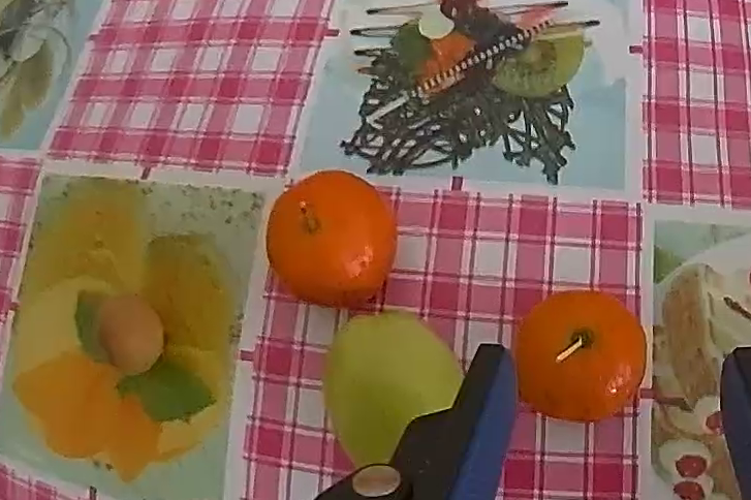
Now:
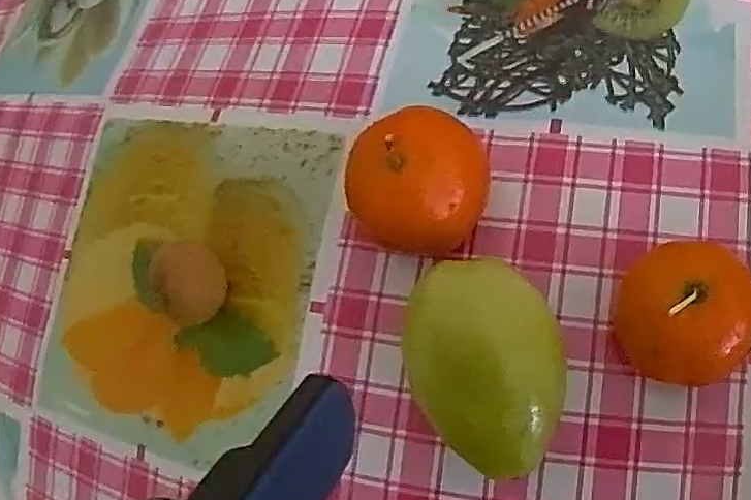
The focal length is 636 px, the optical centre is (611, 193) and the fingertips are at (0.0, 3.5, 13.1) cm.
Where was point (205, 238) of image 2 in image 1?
[141, 291]
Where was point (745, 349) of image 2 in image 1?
[632, 388]
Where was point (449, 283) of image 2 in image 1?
[363, 336]
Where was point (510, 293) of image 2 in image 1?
[416, 345]
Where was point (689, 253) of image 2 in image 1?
[578, 302]
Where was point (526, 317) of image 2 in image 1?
[431, 366]
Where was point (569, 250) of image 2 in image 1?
[472, 299]
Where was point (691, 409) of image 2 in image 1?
[589, 442]
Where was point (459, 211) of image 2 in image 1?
[369, 268]
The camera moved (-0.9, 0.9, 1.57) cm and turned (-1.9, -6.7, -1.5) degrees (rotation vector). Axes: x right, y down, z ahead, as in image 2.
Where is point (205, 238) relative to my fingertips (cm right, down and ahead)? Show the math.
Same point in image 1: (141, 291)
Lens distortion: too large to triangulate
Depth by eye ≈ 17.4 cm
Right of the camera ≈ -13.1 cm
Down from the camera ≈ 1.4 cm
Offset = (right, down, depth) - fingertips = (-13.1, 1.4, 17.4) - (0.0, 3.5, 13.1) = (-13.1, -2.1, 4.3) cm
Would the fingertips close on that exact spot? no
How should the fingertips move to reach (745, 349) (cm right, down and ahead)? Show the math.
Same point in image 1: (632, 388)
Lens distortion: too large to triangulate
Depth by eye ≈ 14.7 cm
Right of the camera = (x - centre x) · depth / focal length = (745 - 611) · 14.7 / 636 = 3.1 cm
Down from the camera = (y - centre y) · depth / focal length = (349 - 193) · 14.7 / 636 = 3.6 cm
Offset = (right, down, depth) - fingertips = (3.1, 3.6, 14.7) - (0.0, 3.5, 13.1) = (3.1, 0.1, 1.6) cm
Would the fingertips close on that exact spot? maybe
